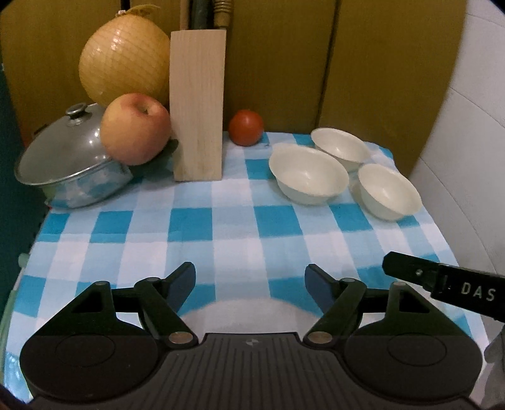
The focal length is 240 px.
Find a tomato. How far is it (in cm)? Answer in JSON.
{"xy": [246, 127], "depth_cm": 39.4}
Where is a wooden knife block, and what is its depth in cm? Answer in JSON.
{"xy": [197, 104], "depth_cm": 27.8}
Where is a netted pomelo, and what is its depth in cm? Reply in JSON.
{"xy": [125, 60], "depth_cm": 21.4}
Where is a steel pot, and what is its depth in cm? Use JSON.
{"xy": [73, 166], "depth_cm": 30.3}
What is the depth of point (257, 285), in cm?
24.1
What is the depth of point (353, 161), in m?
0.35
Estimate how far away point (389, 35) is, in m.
0.31
